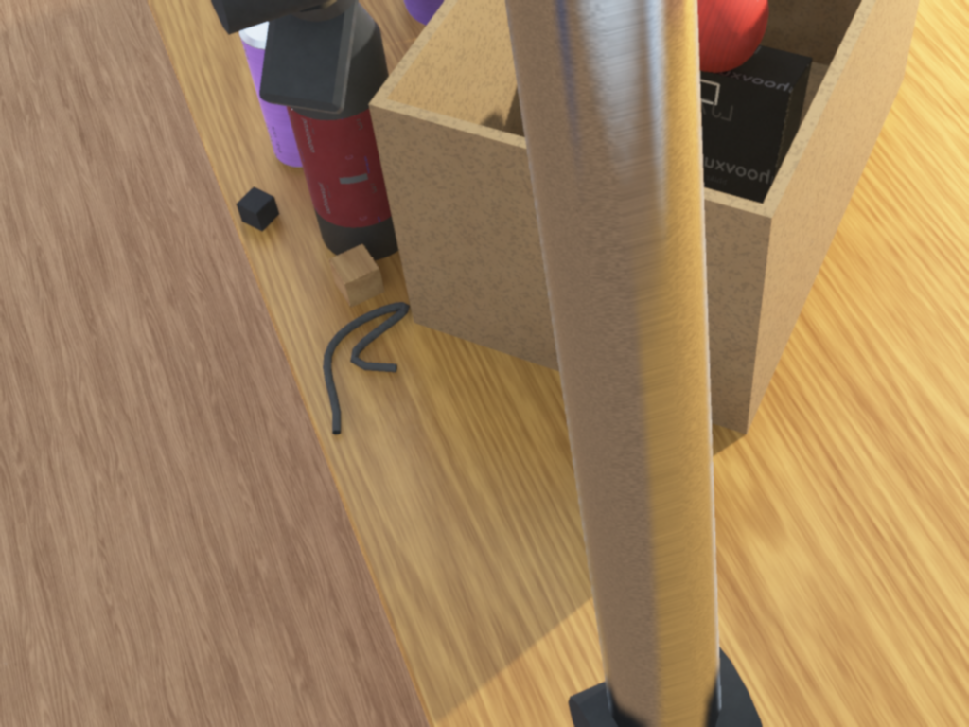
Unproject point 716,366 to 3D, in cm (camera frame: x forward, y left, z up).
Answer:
(90.5, -15.2, -0.2)

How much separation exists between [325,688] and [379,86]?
900 mm

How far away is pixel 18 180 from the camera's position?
2.199m

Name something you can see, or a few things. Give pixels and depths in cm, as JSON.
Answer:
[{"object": "cube", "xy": [357, 275], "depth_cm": 102.9}]

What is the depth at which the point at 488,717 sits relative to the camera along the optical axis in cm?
84.6

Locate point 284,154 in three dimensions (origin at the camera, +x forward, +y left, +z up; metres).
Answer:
(1.130, 0.163, 0.170)

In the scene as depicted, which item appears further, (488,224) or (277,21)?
(488,224)

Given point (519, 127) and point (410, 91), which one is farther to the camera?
point (519, 127)

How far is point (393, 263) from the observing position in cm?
107.1

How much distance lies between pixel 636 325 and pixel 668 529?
0.337 feet

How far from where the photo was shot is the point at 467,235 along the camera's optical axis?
0.918m

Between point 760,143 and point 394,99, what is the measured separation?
300mm

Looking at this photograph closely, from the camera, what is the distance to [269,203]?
1094 millimetres

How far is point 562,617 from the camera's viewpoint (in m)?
0.881

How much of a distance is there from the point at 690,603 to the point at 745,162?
58.1 centimetres

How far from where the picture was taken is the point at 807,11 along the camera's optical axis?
44.20 inches

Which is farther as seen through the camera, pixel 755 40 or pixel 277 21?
pixel 755 40

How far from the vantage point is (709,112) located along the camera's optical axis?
1023 mm
